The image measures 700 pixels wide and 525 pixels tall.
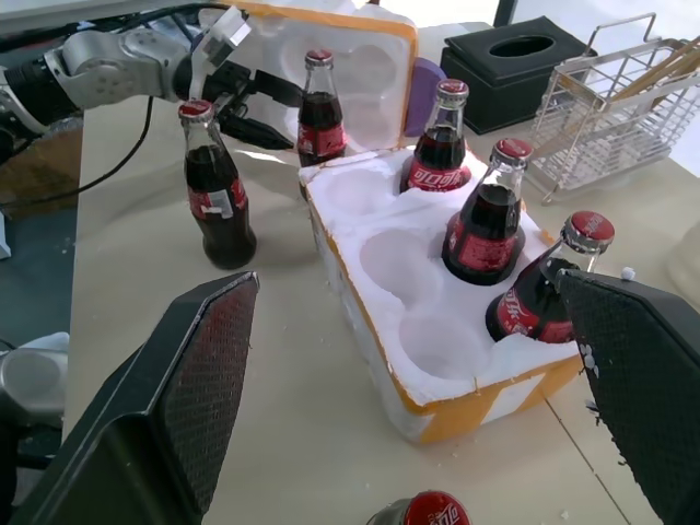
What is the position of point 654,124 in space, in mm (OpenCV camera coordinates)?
(392, -175, 542)

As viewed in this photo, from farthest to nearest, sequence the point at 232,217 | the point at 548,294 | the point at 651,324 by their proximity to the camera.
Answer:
1. the point at 232,217
2. the point at 548,294
3. the point at 651,324

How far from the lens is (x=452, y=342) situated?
1.072 ft

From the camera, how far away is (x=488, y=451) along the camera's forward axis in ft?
1.156

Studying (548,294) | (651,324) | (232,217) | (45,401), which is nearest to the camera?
(651,324)

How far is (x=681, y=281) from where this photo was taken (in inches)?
17.45

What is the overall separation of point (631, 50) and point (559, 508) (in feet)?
1.733

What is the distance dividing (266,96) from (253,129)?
58 millimetres

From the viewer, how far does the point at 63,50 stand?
1.330 ft

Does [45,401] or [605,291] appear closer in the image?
[605,291]

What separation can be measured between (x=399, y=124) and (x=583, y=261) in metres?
0.318

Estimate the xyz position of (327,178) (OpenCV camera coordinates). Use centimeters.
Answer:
(-1.8, -7.9, 41.1)

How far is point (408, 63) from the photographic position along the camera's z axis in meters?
0.476

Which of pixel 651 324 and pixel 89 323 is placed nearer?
pixel 651 324

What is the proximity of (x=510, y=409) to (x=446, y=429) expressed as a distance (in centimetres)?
6.1

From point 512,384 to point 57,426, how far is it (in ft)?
1.779

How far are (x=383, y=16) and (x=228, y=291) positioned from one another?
468 millimetres

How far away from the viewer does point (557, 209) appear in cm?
55.5

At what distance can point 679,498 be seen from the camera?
0.064 meters

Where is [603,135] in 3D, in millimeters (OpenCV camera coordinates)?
(308, -152, 513)

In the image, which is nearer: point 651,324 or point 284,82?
point 651,324

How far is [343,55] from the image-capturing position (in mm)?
473

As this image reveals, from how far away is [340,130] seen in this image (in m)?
0.458
